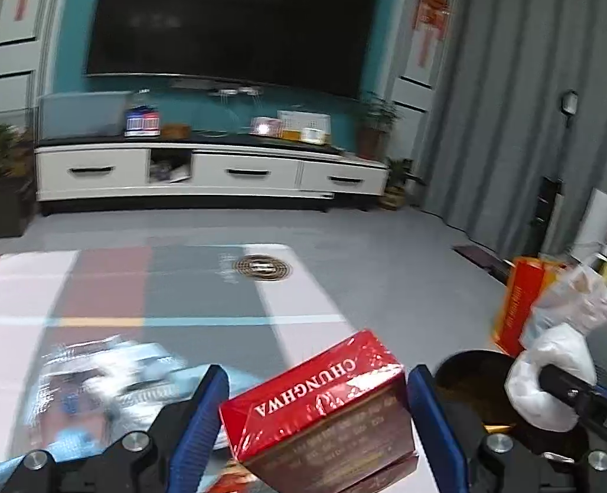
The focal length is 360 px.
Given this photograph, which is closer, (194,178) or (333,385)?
(333,385)

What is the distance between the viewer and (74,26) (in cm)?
144.7

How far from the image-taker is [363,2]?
1932mm

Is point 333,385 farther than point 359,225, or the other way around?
point 359,225

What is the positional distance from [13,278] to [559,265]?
160.0 centimetres

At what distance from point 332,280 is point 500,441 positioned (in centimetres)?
141.2

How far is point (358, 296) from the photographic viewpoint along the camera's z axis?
138.2 centimetres

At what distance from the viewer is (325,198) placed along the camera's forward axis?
219.3 cm

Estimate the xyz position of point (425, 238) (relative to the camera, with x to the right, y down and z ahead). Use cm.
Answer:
(75.7, -6.1, 218.2)

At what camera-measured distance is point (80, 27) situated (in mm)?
1467

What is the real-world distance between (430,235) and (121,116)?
1.932 metres

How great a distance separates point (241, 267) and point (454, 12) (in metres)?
2.749

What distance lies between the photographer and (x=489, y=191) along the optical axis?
2.192 meters

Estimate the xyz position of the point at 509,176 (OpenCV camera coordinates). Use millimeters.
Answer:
(1304, -478, 2033)

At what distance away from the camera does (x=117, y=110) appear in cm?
158.2

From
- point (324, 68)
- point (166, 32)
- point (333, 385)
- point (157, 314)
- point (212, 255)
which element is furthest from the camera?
point (324, 68)

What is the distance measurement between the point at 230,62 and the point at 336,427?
6.913 ft

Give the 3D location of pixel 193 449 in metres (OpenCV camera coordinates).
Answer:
(-0.028, 0.049, 0.076)

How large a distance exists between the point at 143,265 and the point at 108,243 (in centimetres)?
112.3

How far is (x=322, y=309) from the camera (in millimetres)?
475

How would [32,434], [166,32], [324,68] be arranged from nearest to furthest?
[32,434], [166,32], [324,68]

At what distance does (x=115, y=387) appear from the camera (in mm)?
246

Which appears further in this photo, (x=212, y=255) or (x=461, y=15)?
(x=461, y=15)
